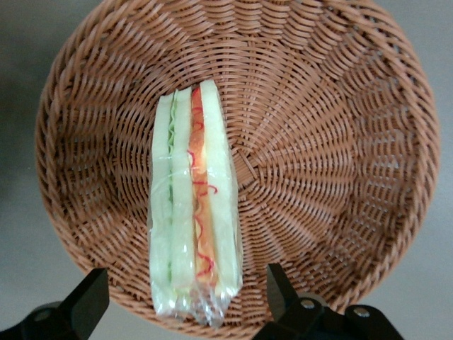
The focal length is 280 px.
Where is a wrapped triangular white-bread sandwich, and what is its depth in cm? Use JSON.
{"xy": [191, 205], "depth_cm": 16.2}
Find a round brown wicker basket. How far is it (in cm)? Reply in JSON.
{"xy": [340, 142], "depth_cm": 23.4}
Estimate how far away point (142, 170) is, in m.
0.246
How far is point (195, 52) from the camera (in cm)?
21.7
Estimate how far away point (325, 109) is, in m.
0.226
